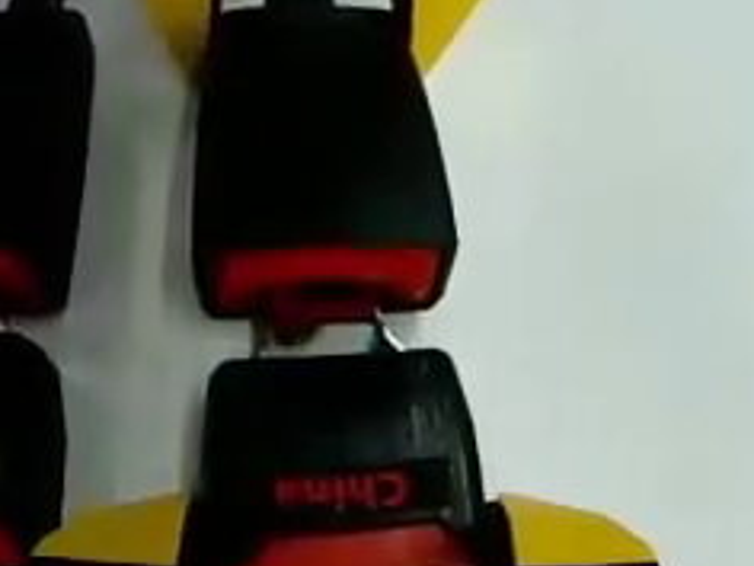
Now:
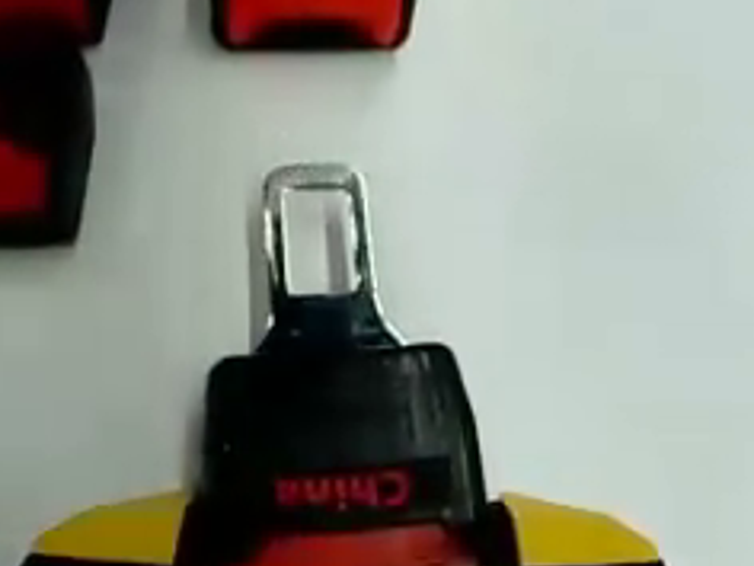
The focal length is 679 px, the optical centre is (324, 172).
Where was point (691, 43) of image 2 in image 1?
[750, 250]
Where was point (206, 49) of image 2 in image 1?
[192, 318]
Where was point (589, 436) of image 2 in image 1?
out of view
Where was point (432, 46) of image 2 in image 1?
[464, 299]
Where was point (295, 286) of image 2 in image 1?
out of view
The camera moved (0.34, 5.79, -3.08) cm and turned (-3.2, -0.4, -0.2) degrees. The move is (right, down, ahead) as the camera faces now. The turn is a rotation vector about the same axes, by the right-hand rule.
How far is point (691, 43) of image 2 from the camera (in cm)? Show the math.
Same point in image 1: (750, 250)
Lens distortion: too large to triangulate
Estimated depth ≈ 20.4 cm
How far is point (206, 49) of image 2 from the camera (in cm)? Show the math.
Same point in image 1: (192, 318)
Lens distortion: small
With the camera's turn undone = (192, 318) rotated by (3.2, 0.4, 0.2) degrees = (198, 278)
Shift in y = 278 - 49 = 229 px
Pixels from centre = 278 - 172 = 106 px
Depth = (focal length * move down - pixels from centre * move ahead) / shift = (679 * 5.79 - 106 * (-3.08)) / 229 = (3931.41 - (-326.48)) / 229 = 4257.89 / 229 = 18.6 cm
